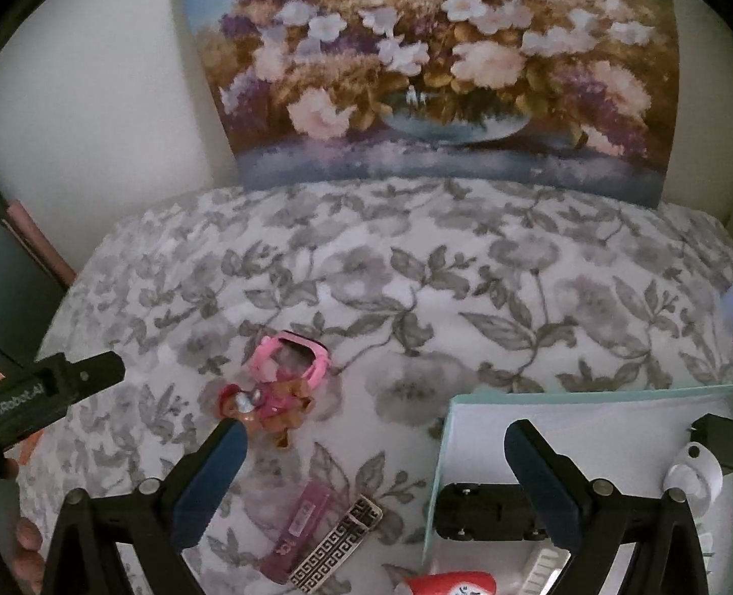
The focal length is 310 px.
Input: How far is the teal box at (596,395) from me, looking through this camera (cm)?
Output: 15.1 centimeters.
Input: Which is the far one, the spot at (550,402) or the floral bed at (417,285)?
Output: The floral bed at (417,285).
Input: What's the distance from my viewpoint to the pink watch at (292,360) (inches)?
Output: 9.7 inches.
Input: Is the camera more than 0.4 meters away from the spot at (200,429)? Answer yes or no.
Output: No.
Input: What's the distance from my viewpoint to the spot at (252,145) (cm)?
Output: 38.4 centimeters.
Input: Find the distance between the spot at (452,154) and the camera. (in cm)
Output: 33.1 centimeters.
